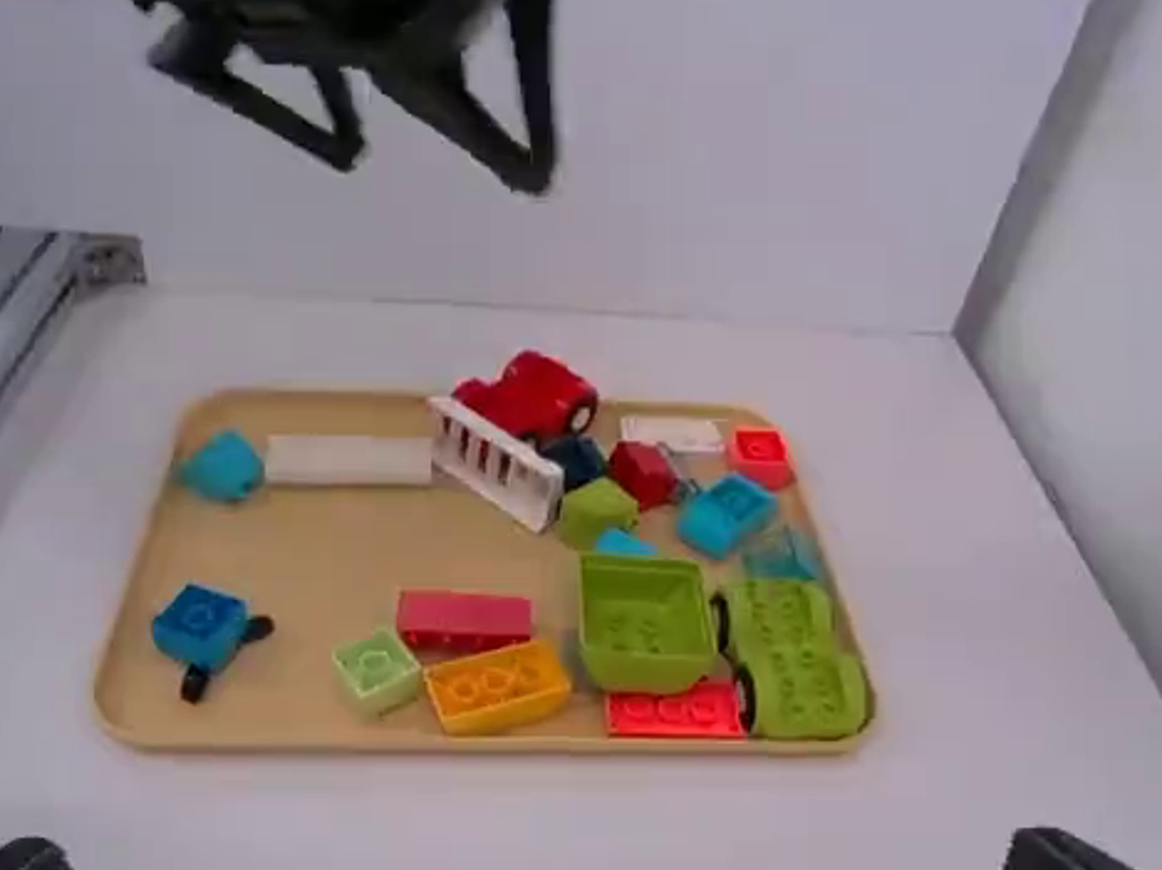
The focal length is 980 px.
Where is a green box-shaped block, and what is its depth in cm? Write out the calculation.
Position in the image: (645, 620)
Endpoints: (581, 624), (709, 624)
Size in pixels = 709 - 581 = 128 px
Physical size ≈ 6.3 cm
Depth = focal length · physical size / size in pixels = 980 · 6.3 / 128 = 48.2 cm
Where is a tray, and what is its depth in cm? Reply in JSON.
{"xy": [308, 742], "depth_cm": 44.2}
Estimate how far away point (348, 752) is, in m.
0.449
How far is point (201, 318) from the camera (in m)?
0.699
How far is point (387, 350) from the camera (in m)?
0.691
